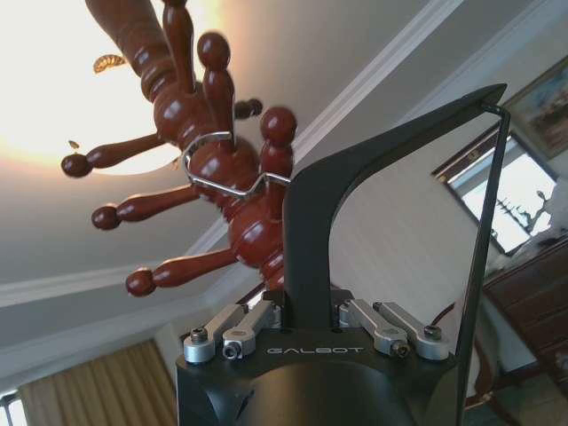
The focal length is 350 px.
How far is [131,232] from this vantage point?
2528 mm

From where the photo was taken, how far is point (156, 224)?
2.662 m

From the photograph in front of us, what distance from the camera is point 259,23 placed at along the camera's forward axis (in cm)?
163.7

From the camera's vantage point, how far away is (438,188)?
10.198 feet

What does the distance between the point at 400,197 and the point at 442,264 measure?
706mm

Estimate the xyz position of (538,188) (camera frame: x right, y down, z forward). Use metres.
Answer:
(1.972, -0.229, 2.708)

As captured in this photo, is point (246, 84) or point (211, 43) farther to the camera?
point (246, 84)

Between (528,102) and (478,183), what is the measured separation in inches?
27.79

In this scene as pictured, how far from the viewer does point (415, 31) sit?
2.275 m

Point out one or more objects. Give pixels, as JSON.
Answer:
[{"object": "ceiling lamp", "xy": [81, 80]}]

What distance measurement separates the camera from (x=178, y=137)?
1.317 ft

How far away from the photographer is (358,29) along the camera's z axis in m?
2.054

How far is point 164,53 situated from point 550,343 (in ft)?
9.646

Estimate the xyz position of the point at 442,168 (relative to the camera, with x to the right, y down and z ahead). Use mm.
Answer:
(1369, -435, 3044)

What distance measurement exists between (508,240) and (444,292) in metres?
0.685

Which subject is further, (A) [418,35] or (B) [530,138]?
(B) [530,138]

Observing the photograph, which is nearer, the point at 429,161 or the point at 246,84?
the point at 246,84

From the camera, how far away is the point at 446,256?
3086 millimetres
